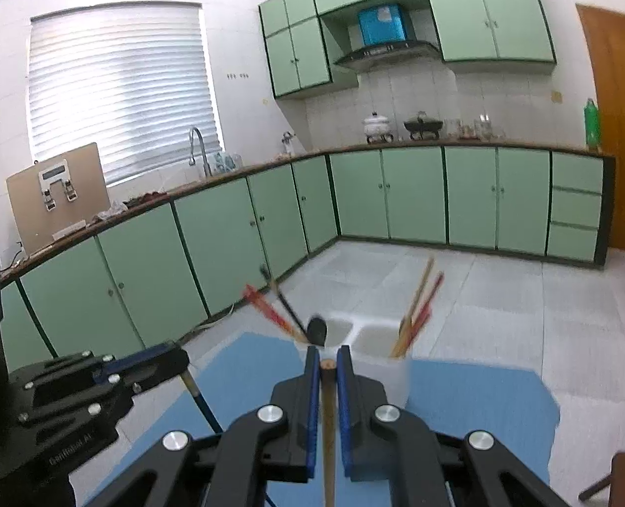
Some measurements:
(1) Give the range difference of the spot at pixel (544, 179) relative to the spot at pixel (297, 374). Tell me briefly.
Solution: 36.4 inches more distance.
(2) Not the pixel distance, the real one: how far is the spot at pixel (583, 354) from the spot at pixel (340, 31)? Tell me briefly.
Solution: It's about 112.6 inches.
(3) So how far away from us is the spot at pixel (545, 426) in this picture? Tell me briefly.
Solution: That's 10.8 inches.
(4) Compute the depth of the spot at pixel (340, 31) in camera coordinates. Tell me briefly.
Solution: Maybe 84.5 inches.
